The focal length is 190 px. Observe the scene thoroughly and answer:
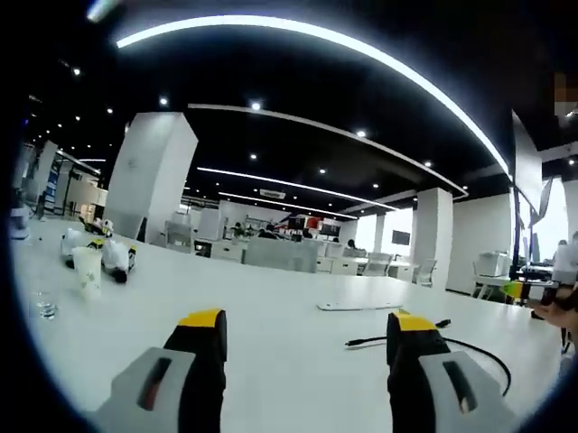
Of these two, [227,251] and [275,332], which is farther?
[227,251]

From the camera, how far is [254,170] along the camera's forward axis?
16.907 ft

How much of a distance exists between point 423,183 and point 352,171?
1943 millimetres

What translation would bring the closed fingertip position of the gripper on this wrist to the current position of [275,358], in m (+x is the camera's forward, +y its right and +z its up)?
(0.094, -0.037, -0.145)

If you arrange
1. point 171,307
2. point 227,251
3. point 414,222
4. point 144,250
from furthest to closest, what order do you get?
1. point 414,222
2. point 227,251
3. point 144,250
4. point 171,307

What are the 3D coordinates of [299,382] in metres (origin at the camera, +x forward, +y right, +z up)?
(0.170, -0.004, -0.195)

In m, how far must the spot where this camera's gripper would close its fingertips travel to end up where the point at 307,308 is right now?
0.389

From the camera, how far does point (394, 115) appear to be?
92.04 inches

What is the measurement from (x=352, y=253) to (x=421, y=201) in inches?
88.47

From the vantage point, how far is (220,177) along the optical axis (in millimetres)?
5155

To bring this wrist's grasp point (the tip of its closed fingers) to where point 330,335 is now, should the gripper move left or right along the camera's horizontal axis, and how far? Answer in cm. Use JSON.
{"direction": "right", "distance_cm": 5.7}

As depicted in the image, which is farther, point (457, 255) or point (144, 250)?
point (457, 255)

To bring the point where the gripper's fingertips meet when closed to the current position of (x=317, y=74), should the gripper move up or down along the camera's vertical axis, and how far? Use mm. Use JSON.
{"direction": "up", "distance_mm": 1954}

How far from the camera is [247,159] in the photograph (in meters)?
4.556

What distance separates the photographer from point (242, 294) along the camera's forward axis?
1.621 ft

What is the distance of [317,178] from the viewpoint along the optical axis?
522.4cm

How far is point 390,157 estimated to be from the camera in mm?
3502

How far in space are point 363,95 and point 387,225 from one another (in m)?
4.607

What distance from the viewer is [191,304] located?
0.333 metres

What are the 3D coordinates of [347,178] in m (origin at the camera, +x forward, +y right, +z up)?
(4.904, 1.191, 1.158)

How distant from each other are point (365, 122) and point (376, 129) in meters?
0.254

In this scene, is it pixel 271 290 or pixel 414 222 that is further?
pixel 414 222

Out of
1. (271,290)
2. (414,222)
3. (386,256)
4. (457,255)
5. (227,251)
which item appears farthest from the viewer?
(414,222)

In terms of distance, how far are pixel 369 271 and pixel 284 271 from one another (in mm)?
2022

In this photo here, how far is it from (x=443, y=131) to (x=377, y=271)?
8.437 feet

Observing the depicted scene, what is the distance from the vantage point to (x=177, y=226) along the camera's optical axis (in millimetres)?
2062

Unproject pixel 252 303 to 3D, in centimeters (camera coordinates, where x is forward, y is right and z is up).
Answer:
(43.7, -12.6, -20.7)
